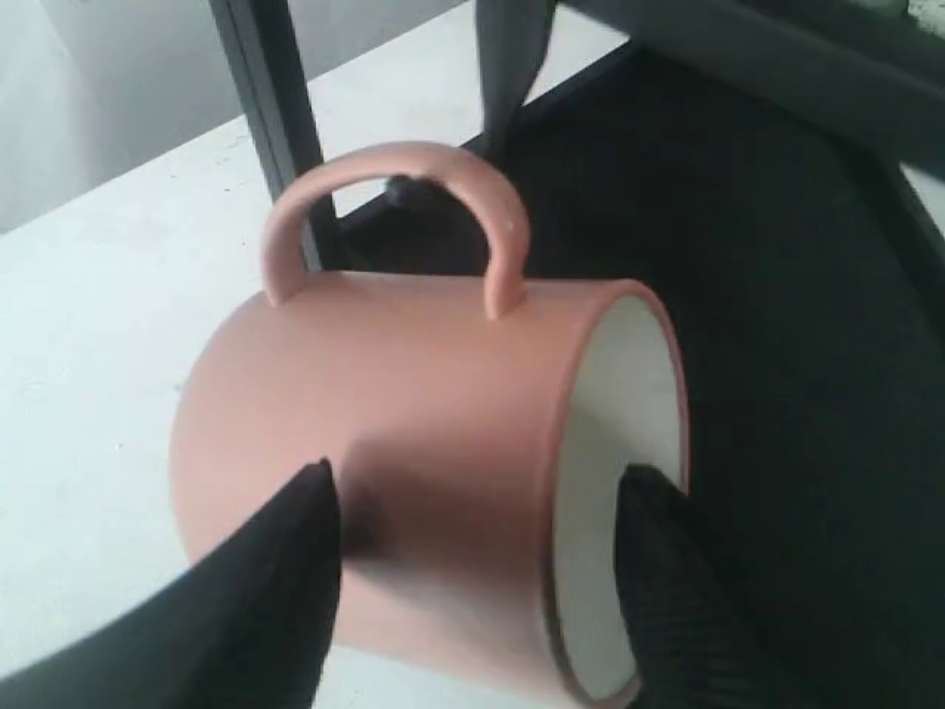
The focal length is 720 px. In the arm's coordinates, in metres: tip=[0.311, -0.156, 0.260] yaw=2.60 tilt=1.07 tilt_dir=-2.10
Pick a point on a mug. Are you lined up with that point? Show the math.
Mug: at (477, 409)
Spot straight below the gripper: (479, 515)
Gap right in the image ≈ 0.000 m
Gap up in the image ≈ 0.014 m
Image right, in the arm's axes = (cos(yaw), sin(yaw)) = (cos(2.60), sin(2.60)) = (-0.857, 0.516)
Image up, in the arm's axes = (-sin(yaw), cos(yaw)) = (-0.516, -0.857)
Move = gap right · image right + gap up · image up = 0.000 · (-0.857, 0.516) + 0.014 · (-0.516, -0.857) = (-0.007, -0.012) m
Goal = tip + move = (0.311, -0.156) + (-0.007, -0.012) = (0.304, -0.168) m
Distance to move = √((-0.007)² + (-0.012)²) = 0.014 m
Lined up (within 0.02 m)? 0.014 < 0.02, so yes
